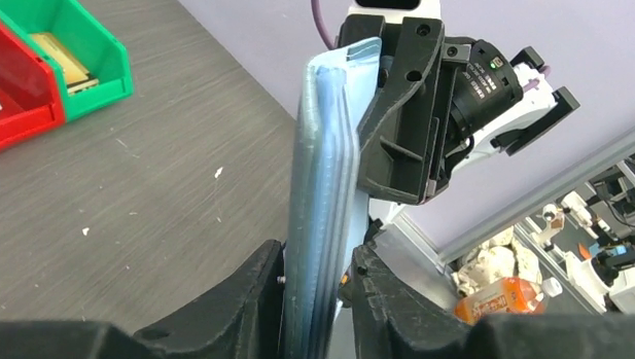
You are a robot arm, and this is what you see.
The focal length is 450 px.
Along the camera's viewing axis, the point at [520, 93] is 0.323 metres out.
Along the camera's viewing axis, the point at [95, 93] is 0.582 metres out.
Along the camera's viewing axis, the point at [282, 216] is 0.740 metres out.
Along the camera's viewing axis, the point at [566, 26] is 0.717 metres out.
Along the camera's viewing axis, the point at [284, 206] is 0.759 metres out.
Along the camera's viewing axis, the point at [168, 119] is 0.703 metres out.
